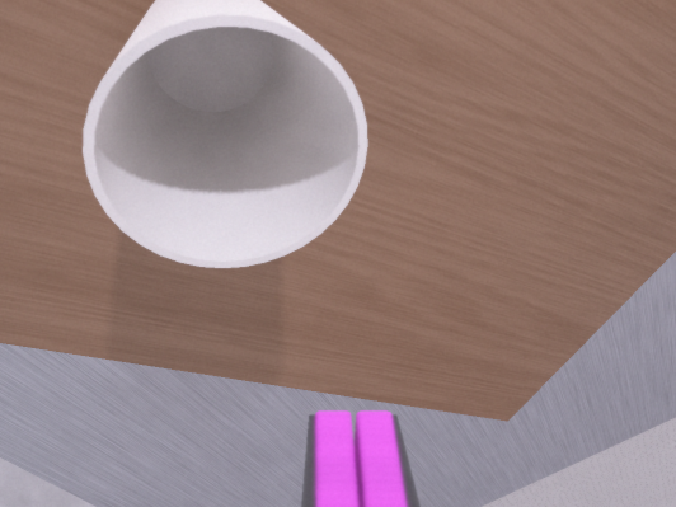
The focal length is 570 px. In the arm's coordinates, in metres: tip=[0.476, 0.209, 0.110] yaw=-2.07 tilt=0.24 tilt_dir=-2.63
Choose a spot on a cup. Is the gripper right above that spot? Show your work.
Cup: pixel (223, 131)
Going straight down, the gripper lands at: (247, 88)
Offset right in the picture ≈ -0.013 m
Offset up in the picture ≈ -0.013 m
Picture right, in the arm's axes = (cos(yaw), sin(yaw)) = (cos(-2.07), sin(-2.07)) = (-0.479, -0.878)
Picture up, in the arm's axes = (-sin(yaw), cos(yaw)) = (0.878, -0.479)
Move = offset right * picture right + offset up * picture up = -0.013 * (-0.479, -0.878) + (-0.013) * (0.878, -0.479) = (-0.005, 0.018) m
New position = tip + move = (0.476, 0.209) + (-0.005, 0.018) = (0.471, 0.227) m
Length of the move = sqrt((-0.005)^2 + 0.018^2) = 0.019 m
Lined up (within 0.02 m)? 0.019 < 0.02, so yes
